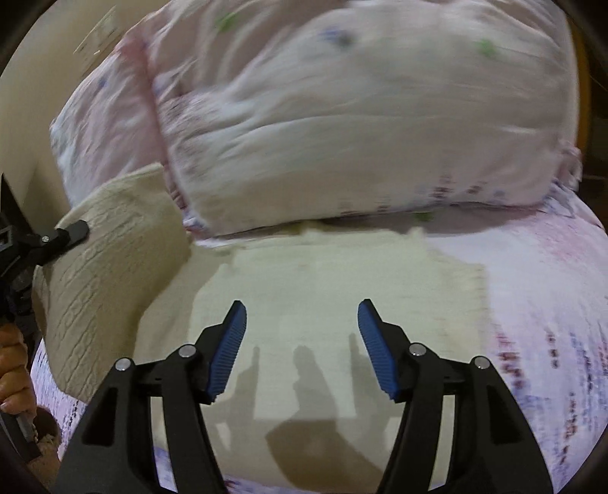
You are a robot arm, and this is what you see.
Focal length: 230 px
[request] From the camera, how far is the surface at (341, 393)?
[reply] 137 mm.
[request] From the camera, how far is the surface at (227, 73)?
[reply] 176 mm.
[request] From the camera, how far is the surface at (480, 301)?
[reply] 155 mm.
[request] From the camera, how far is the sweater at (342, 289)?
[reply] 197 mm.
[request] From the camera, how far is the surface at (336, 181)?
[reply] 205 mm.
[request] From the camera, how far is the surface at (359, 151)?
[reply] 178 mm.
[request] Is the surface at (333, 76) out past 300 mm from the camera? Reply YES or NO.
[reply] NO
